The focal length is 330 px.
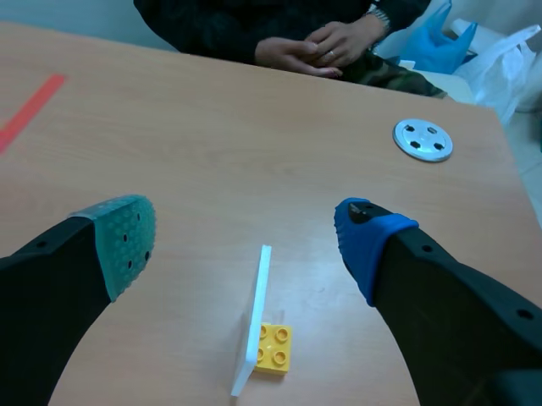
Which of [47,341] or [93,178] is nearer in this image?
[47,341]

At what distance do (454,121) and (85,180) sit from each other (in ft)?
1.607

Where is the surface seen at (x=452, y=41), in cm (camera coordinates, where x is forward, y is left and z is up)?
(137.5, -74.1, 67.2)

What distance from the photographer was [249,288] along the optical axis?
0.299 metres

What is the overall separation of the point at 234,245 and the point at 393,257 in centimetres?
24.0

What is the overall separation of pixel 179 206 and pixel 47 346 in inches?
10.36

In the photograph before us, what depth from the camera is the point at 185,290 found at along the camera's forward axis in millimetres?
290

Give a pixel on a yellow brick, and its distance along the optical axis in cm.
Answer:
(274, 348), 24.8 cm

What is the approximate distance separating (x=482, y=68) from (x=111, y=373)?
64.50 inches

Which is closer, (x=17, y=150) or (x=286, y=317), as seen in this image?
(x=286, y=317)

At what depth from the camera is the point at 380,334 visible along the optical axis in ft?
0.947

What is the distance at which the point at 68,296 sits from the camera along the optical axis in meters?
0.087

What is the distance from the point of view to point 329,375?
0.265 meters

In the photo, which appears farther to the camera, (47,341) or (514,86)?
(514,86)

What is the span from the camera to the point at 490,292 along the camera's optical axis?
0.067 metres

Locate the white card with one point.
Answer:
(255, 326)

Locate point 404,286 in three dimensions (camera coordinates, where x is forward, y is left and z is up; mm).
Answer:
(91, -35, -23)

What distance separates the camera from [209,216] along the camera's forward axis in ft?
1.106

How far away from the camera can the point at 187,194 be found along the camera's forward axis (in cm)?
35.0
